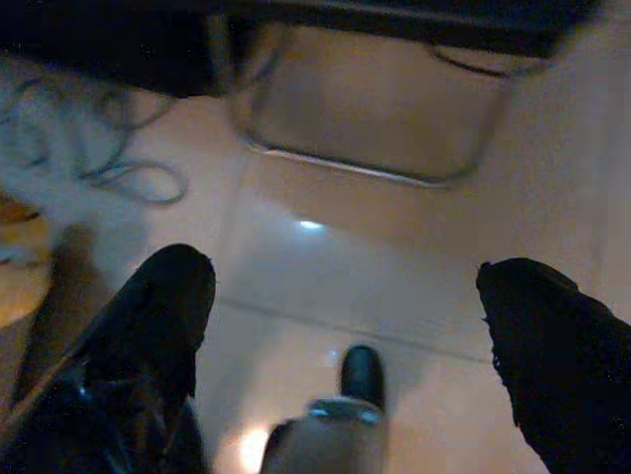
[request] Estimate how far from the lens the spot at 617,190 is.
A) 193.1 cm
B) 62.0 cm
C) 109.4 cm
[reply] B)
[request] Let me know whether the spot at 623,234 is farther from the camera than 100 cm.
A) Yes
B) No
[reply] B)
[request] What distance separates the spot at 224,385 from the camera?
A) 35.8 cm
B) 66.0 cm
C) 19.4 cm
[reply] B)
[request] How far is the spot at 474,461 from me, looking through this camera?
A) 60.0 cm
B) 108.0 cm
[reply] A)
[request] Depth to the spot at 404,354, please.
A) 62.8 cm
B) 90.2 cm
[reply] A)
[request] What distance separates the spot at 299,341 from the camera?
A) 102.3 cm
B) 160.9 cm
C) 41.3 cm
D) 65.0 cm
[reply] D)
